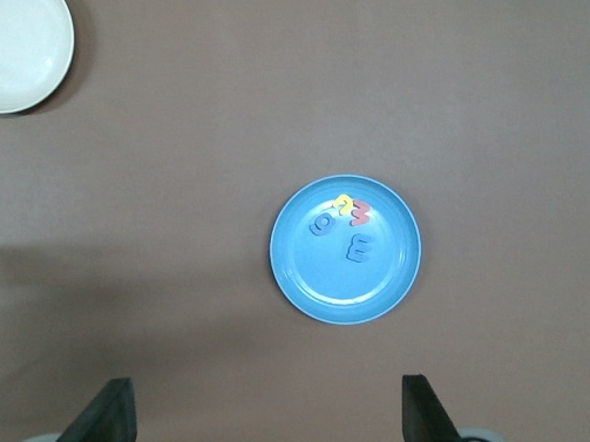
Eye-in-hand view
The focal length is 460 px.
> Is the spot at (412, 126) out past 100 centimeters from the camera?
No.
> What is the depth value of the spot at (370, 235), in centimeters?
Around 61.0 centimeters.
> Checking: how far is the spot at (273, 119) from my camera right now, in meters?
Around 0.611 meters.
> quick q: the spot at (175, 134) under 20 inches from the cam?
No.
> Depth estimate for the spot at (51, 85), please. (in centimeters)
Around 59.6 centimeters.
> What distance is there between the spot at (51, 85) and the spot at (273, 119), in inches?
Around 11.7 inches.
